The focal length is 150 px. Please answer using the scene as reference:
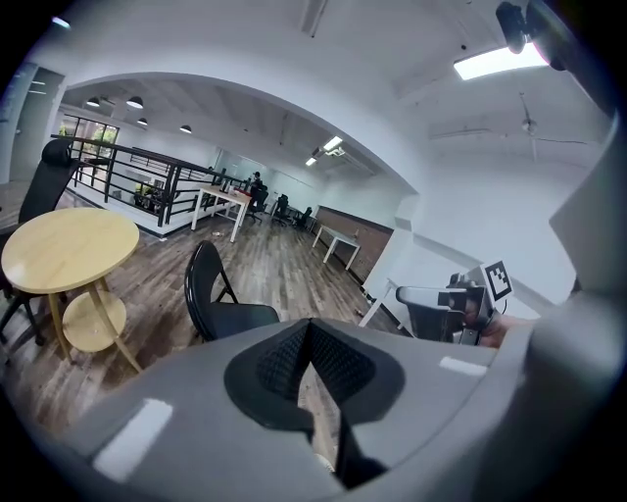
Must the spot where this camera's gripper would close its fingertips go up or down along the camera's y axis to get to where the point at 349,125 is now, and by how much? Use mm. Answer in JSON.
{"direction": "up", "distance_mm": 1648}

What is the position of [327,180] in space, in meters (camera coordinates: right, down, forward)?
(0.923, -3.221, 6.722)

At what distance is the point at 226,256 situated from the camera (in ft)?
6.319

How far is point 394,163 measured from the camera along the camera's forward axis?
1877mm

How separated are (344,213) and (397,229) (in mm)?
2443

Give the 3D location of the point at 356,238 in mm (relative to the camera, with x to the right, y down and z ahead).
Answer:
(1292, -246, 3901)

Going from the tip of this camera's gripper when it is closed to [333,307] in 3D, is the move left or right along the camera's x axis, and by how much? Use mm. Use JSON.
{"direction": "right", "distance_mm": 338}

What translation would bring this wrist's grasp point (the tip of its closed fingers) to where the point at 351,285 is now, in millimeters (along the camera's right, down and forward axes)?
(872, 733, 2822)

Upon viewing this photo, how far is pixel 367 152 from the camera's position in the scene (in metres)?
1.825

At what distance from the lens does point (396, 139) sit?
1759mm

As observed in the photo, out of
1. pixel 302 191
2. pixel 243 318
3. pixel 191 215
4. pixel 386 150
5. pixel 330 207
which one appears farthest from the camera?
pixel 302 191

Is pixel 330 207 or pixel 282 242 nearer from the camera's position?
pixel 282 242

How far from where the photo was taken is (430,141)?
6.061 feet

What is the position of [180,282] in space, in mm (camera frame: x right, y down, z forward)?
(-1188, 328, 1106)

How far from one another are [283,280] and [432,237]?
240.5 cm

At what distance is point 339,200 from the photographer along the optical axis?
5.398 meters

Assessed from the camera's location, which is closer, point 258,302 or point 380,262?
point 258,302

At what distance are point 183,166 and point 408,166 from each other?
3.335 m

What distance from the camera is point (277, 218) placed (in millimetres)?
5906

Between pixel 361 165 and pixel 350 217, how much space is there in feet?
5.154

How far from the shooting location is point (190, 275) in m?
0.329

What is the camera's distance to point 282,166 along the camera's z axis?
6.131 m

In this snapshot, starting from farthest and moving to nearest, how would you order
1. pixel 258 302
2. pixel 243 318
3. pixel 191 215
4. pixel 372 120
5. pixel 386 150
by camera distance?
pixel 191 215
pixel 386 150
pixel 372 120
pixel 258 302
pixel 243 318

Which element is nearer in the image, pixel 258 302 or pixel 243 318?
pixel 243 318

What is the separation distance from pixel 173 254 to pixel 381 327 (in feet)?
9.538

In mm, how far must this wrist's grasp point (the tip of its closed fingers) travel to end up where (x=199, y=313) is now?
360

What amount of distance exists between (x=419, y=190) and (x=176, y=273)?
3605 millimetres
